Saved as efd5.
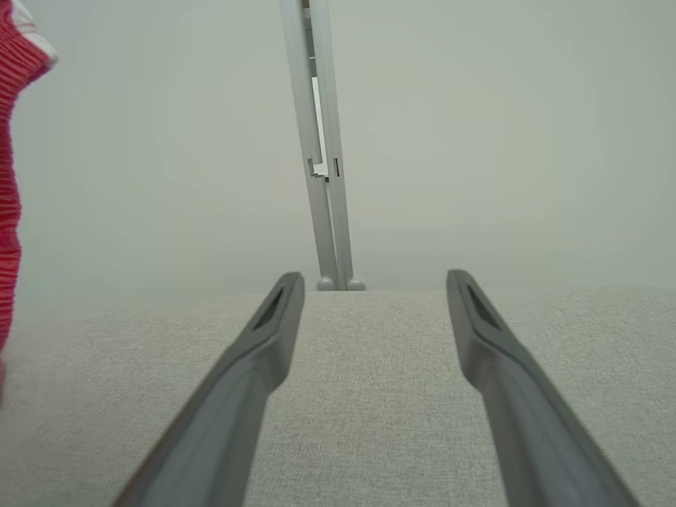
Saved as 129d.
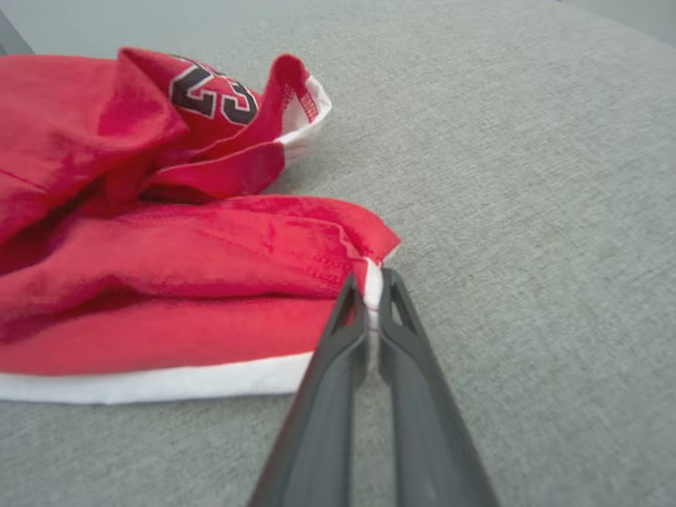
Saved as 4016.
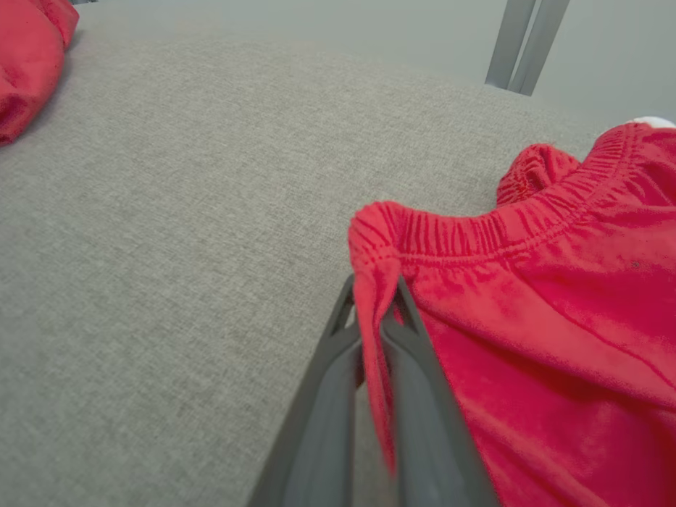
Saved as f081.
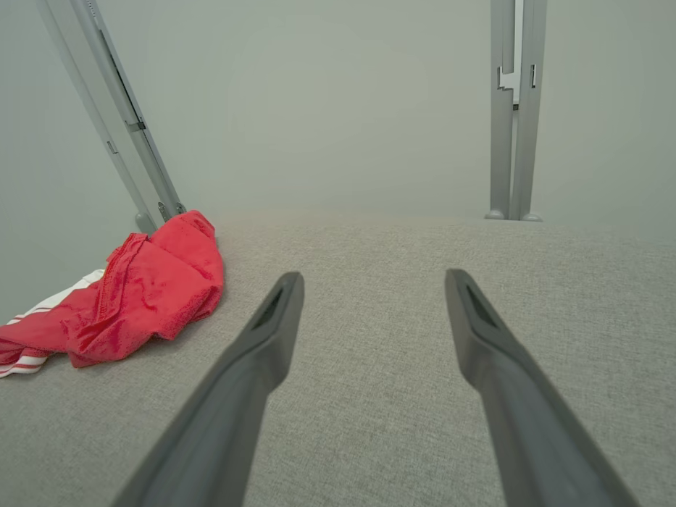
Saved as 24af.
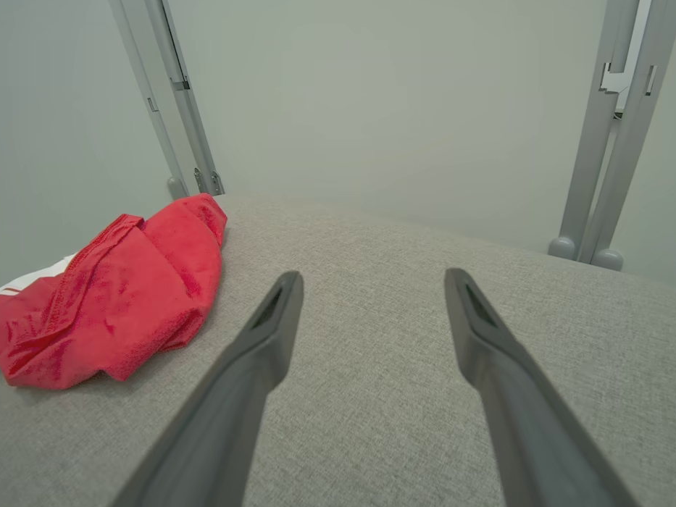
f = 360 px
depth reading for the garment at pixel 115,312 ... 10 inches
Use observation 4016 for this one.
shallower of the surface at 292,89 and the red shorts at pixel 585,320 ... the red shorts at pixel 585,320
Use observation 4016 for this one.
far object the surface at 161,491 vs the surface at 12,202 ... the surface at 12,202
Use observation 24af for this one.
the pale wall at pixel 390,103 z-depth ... 26 inches
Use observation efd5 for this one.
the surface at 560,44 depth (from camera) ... 22 inches
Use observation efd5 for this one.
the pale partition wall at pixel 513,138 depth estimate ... 24 inches
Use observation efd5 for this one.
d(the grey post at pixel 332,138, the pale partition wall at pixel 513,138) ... 13 inches
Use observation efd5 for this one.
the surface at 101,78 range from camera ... 28 inches
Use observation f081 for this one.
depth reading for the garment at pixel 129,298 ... 14 inches
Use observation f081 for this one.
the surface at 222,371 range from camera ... 3 inches
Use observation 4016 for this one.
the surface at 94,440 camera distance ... 4 inches
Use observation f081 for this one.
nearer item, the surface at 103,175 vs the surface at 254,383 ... the surface at 254,383
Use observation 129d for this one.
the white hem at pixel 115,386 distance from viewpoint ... 5 inches
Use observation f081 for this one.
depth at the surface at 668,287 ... 10 inches
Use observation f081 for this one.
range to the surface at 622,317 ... 9 inches
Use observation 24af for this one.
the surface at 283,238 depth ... 15 inches
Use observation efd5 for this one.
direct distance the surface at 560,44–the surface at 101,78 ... 34 inches
